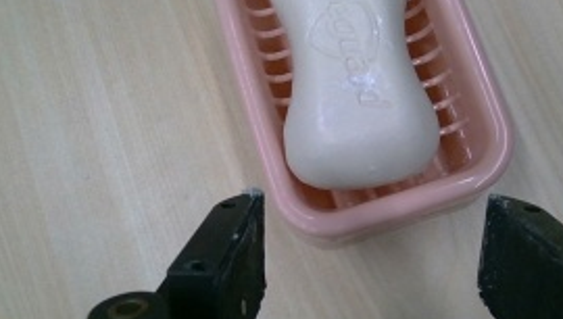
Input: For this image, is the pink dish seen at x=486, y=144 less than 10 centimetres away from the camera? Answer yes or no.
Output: No
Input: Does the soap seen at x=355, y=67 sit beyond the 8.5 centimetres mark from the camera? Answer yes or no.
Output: Yes
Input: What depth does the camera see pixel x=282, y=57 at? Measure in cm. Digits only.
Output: 16.6
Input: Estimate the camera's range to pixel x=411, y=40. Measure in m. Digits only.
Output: 0.173
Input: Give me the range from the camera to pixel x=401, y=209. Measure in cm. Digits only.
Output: 14.4
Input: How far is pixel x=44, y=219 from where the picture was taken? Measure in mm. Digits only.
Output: 198
